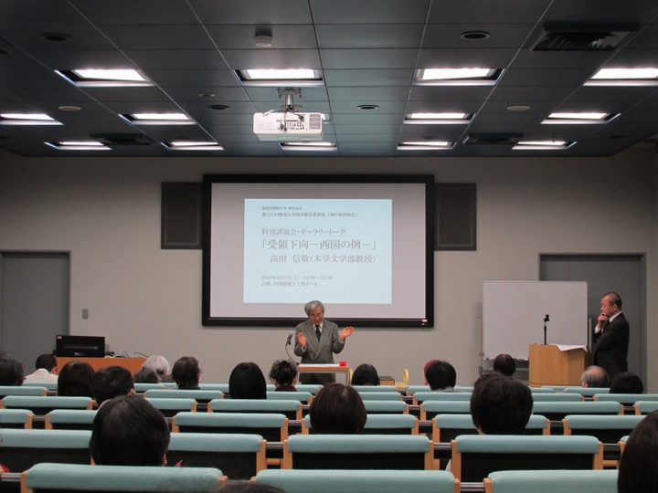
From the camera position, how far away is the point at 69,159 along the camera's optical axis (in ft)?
38.3

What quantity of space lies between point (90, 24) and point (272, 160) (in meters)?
5.93

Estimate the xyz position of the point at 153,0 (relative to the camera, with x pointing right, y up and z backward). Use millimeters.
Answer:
(-1145, 1612, -5199)

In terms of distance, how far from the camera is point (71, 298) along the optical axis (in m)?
11.6

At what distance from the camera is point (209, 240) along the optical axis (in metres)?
11.4

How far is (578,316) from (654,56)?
504 cm

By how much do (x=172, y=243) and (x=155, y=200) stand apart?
69 cm

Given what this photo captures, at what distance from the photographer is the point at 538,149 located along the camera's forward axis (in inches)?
421

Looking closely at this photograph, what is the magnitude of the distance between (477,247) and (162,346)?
4739 millimetres

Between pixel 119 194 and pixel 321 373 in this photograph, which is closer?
pixel 321 373

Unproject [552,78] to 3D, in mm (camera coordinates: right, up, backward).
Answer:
(1981, 1495, -7043)

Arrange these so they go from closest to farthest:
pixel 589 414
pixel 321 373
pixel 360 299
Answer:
1. pixel 589 414
2. pixel 321 373
3. pixel 360 299

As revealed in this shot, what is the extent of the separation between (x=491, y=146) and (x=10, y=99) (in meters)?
5.84

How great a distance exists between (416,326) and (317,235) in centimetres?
190

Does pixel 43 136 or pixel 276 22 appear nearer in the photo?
pixel 276 22

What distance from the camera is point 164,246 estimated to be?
1153cm

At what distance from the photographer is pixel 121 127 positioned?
30.9 feet

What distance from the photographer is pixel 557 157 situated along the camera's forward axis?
37.2ft

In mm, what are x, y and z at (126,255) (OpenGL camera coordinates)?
(-2958, -127, -11609)

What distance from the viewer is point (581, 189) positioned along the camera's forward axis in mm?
11336

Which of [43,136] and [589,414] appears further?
[43,136]

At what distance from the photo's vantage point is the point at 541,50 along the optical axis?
20.3 feet

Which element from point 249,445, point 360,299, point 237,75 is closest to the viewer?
point 249,445
